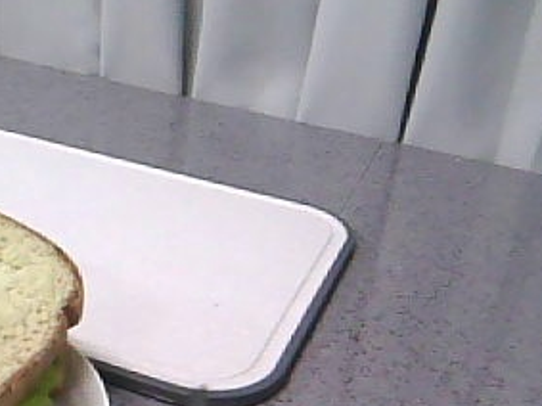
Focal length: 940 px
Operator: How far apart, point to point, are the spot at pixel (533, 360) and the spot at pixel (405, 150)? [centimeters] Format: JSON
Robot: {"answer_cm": 31}
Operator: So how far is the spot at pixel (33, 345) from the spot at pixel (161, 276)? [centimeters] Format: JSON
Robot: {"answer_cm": 17}
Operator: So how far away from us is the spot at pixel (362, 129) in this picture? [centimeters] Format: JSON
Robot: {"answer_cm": 82}
